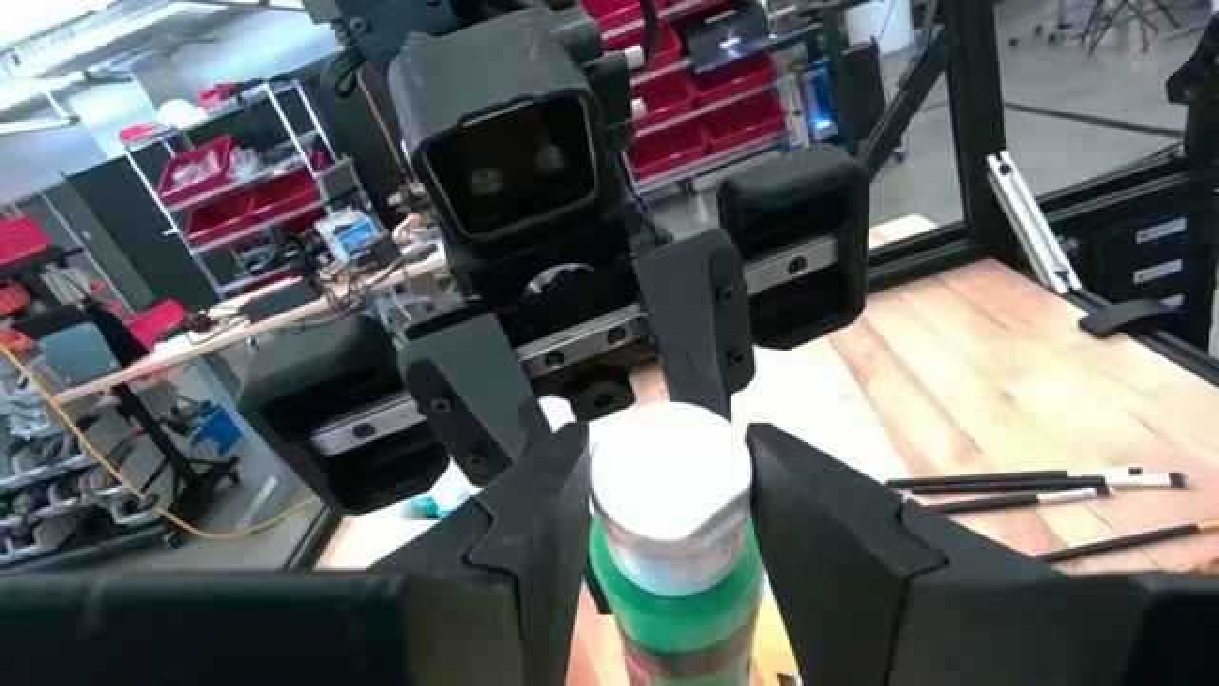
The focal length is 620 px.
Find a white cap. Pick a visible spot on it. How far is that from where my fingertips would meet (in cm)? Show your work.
Where the fingertips would meet: pixel (671, 456), depth ≈ 11.0 cm
White cap: pixel (671, 454), depth ≈ 10.3 cm
Forward = object depth − fingertip depth = 10.3 − 11.0 = -0.7 cm
Right of the fingertips ≈ -0.1 cm
Down from the fingertips ≈ -0.1 cm
Total distance = √(forward² + right² + down²) = √((-0.7)² + (-0.1)² + (-0.1)²) = 0.7 cm
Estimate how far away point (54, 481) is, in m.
2.463
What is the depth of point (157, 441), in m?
2.585
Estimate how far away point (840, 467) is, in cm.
8.4
